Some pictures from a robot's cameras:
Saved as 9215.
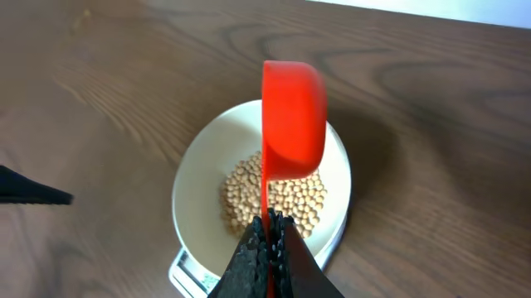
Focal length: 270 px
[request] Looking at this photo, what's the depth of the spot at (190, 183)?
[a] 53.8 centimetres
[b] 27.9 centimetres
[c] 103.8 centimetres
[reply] b
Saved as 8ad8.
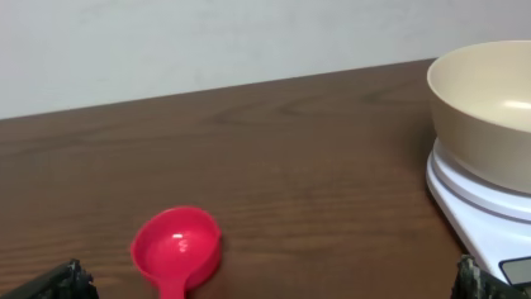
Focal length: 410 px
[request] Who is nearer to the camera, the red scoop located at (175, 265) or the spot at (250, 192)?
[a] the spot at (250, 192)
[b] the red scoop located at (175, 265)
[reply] b
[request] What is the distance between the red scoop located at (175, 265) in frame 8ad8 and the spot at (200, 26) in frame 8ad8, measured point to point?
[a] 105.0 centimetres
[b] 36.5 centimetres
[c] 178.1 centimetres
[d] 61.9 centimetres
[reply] b
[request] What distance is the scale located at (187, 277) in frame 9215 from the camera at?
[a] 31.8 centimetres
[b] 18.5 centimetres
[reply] a
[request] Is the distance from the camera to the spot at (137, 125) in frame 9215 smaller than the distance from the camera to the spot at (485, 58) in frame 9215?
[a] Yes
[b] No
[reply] b
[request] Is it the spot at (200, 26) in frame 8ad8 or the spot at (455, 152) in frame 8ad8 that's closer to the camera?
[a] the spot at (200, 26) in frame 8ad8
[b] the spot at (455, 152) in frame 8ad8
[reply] b
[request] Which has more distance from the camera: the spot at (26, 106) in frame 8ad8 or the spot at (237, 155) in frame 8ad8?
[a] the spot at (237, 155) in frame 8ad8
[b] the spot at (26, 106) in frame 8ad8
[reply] b
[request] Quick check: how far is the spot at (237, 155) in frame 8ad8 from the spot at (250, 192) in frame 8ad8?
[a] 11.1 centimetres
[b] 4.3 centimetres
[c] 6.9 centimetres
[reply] c
